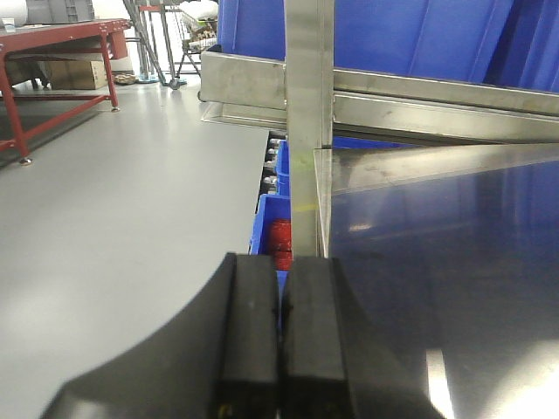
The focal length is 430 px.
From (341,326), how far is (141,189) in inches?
84.49

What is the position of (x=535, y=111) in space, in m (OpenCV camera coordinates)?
(0.386, -0.115, 0.629)

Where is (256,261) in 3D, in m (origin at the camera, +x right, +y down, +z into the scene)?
(-0.003, 0.018, 0.110)

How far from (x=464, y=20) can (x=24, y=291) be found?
1.471 metres

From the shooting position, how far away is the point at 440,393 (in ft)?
0.797

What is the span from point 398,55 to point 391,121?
151 millimetres

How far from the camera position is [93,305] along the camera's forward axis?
132.0 centimetres

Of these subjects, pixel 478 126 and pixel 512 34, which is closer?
pixel 478 126

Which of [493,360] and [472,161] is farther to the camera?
[472,161]

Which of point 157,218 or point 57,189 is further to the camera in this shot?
point 57,189

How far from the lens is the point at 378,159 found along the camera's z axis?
57.8cm

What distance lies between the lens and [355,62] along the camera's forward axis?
699 millimetres

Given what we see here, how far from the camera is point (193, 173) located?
230.4 cm

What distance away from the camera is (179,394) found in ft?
0.206

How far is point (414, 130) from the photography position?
0.616 meters

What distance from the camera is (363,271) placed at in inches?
13.79

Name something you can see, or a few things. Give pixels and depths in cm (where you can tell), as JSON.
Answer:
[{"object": "table", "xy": [436, 263], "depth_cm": 35.7}, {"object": "square brushed-steel post", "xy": [307, 106], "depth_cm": 59.1}, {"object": "smooth grey floor", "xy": [131, 217], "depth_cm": 186.2}, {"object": "red-framed bench", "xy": [53, 40]}]

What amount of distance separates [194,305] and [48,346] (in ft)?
4.342
